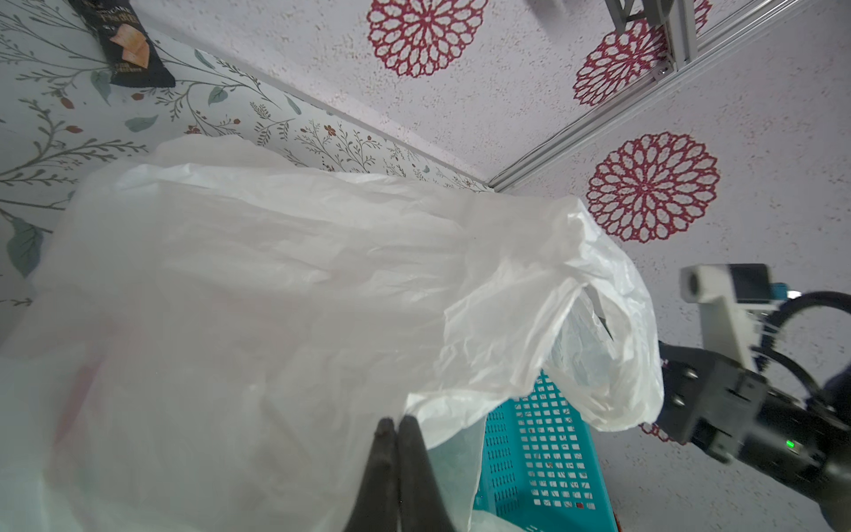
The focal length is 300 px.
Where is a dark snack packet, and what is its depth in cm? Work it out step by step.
Pixel: (128, 58)
Endpoints: (104, 53), (144, 30)
Apparent span = √((144 - 104)² + (53 - 30)²) = 46 px
Actual span ≈ 3.9 cm
Depth = focal length × actual span / apparent span = 300 × 3.9 / 46 = 25.4 cm
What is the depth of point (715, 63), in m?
0.544
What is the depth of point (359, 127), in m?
0.479
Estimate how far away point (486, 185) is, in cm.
79.1
